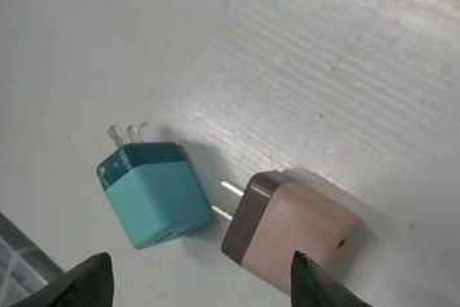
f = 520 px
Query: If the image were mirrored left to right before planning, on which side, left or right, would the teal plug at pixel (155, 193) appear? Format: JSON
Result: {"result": "right"}
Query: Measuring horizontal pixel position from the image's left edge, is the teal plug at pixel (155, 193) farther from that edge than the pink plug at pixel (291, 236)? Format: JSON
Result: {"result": "no"}
